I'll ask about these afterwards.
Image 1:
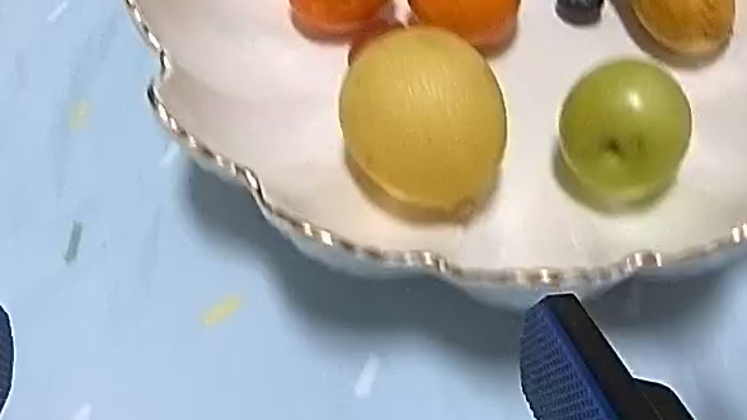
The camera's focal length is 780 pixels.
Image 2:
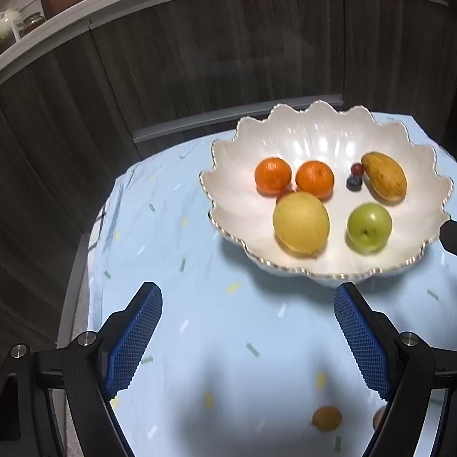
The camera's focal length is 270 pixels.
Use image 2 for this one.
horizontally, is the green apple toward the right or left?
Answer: right
